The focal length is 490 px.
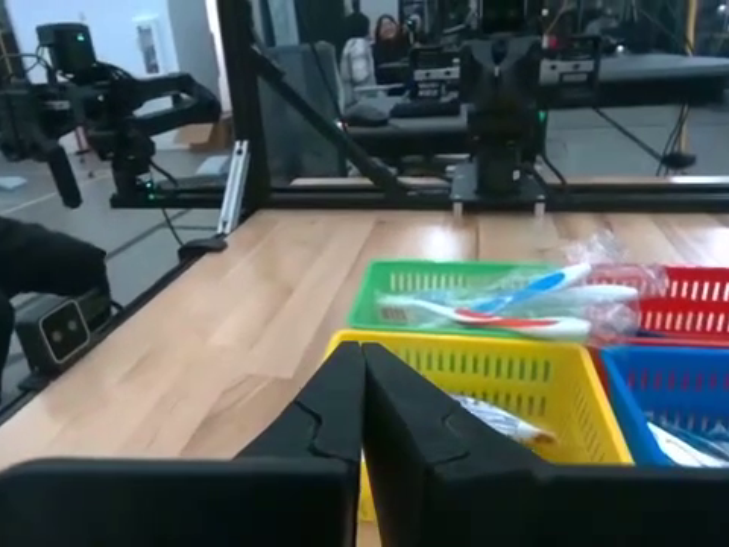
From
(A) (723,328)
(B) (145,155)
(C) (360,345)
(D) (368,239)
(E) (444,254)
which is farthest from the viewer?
(B) (145,155)

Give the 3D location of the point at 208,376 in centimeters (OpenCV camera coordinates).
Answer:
(-12.4, 8.2, 38.1)

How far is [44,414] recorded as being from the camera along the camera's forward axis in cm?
34.4

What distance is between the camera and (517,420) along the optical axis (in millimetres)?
285

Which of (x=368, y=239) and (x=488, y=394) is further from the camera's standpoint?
(x=368, y=239)

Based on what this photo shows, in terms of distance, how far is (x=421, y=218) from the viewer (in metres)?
0.698

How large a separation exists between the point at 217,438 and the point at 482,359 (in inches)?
7.05

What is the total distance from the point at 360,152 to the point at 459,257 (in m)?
0.244

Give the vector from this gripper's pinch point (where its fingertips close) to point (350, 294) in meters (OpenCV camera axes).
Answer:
(-0.016, 0.001, 0.391)

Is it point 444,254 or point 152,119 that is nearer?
point 444,254

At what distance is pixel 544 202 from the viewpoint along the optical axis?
26.58 inches

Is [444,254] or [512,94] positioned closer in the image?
[512,94]

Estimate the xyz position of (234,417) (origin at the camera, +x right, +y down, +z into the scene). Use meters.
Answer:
(-0.091, 0.100, 0.336)

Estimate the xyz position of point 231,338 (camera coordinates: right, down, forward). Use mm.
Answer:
(-120, 58, 432)

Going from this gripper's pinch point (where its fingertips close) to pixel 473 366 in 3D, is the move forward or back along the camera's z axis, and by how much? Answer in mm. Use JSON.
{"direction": "forward", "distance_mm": 208}

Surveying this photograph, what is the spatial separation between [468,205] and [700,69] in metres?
0.556

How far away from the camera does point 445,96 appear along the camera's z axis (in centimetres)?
54.1

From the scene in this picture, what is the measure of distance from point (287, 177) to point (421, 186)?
0.796 ft

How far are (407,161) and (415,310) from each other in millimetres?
718

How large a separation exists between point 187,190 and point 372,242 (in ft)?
1.293

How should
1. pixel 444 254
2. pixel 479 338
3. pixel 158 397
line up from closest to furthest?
pixel 479 338 < pixel 158 397 < pixel 444 254

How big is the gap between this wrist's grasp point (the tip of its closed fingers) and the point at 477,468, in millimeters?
53

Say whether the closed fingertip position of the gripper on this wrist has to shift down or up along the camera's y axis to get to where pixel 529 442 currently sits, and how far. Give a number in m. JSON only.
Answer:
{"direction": "down", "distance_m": 0.076}

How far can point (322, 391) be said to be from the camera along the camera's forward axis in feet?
0.257

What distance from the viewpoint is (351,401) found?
0.075 m

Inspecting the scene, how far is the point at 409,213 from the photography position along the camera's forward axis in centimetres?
72.2

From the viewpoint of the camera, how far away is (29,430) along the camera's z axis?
0.327 metres
